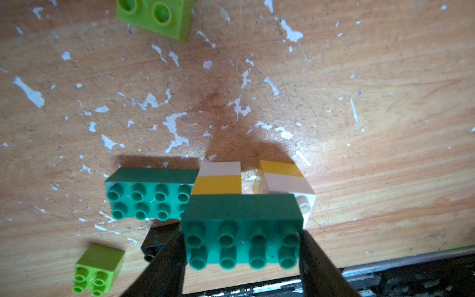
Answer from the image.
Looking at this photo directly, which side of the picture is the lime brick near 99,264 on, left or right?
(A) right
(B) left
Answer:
(B)
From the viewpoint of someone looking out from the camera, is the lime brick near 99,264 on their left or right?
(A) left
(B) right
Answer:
(A)
